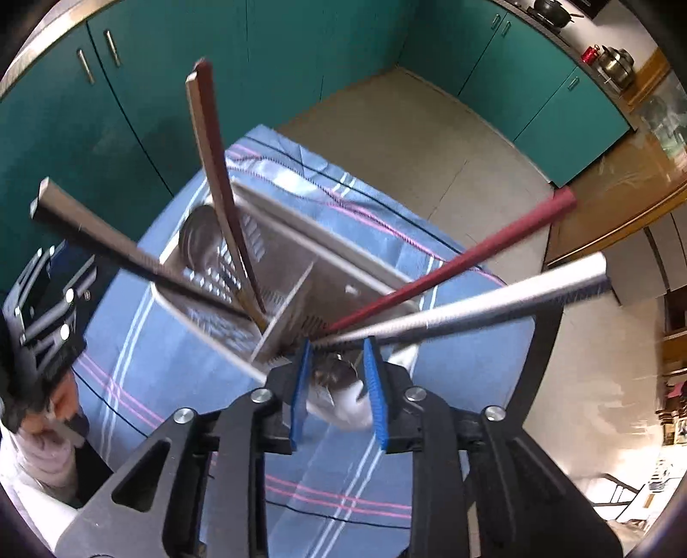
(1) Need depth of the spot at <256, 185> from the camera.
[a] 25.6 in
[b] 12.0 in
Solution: b
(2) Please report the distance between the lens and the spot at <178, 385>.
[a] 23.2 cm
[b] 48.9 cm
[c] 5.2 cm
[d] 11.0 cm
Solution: a
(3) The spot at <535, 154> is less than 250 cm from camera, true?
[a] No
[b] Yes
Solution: b
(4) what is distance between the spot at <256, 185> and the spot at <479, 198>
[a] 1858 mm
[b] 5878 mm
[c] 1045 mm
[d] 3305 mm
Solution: c
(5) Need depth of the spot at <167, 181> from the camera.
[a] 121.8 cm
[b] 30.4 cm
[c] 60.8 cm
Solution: c
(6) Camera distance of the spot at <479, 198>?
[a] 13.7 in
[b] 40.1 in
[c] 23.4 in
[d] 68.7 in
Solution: b
